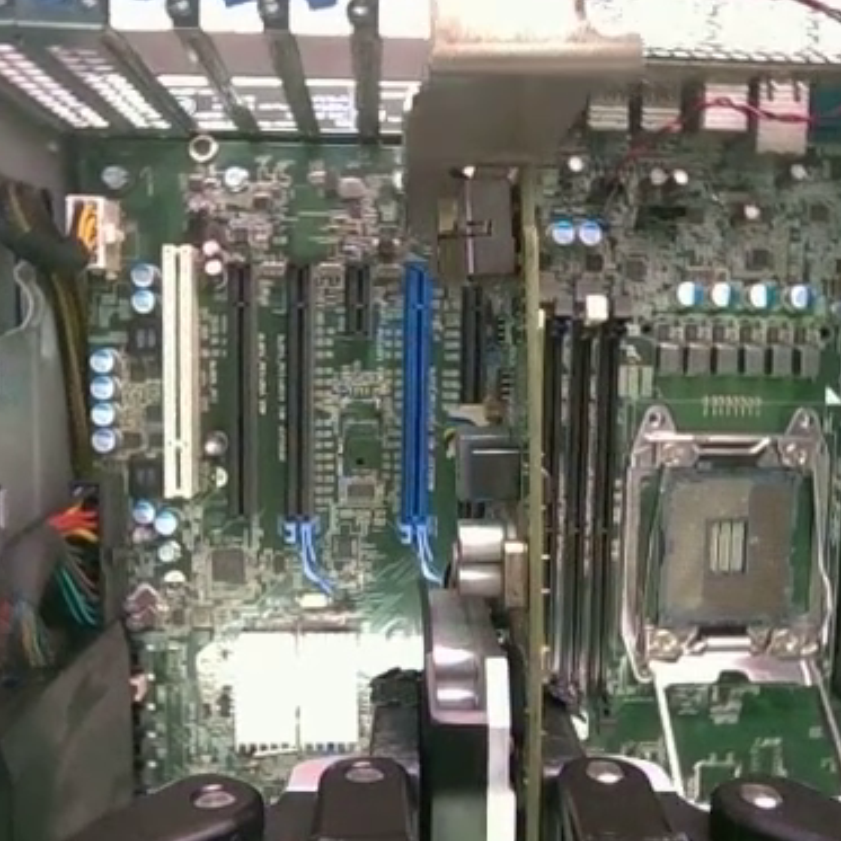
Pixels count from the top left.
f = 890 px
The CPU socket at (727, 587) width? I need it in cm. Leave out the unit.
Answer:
7.4
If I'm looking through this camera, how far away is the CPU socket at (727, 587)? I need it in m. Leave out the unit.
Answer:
0.324
